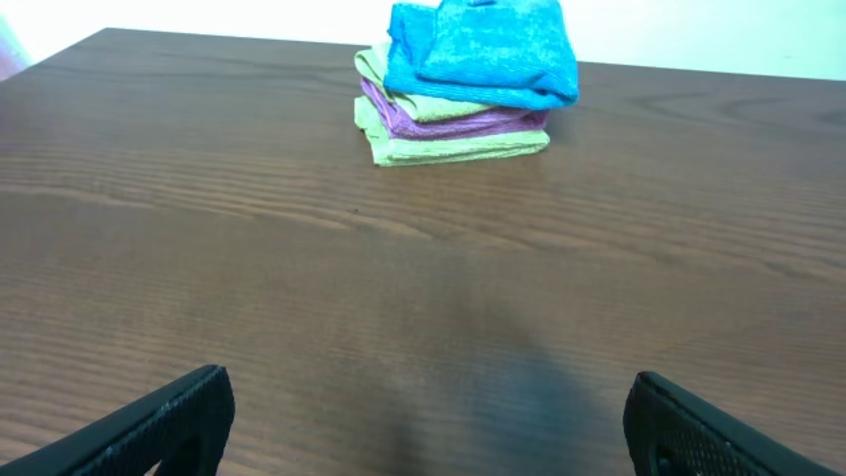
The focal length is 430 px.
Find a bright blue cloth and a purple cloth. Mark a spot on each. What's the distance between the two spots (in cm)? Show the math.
Bright blue cloth: at (480, 52), depth: about 32.7 cm
Purple cloth: at (500, 119), depth: about 36.0 cm
Difference in the image plane: about 4.7 cm
Depth difference = 36.0 - 32.7 = 3.3 cm
Total distance = sqrt(difference in the image plane^2 + depth difference^2) = sqrt(4.7^2 + 3.3^2) = 5.7 cm
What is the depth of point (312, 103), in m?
0.457
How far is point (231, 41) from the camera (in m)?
0.576
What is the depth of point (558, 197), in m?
0.353
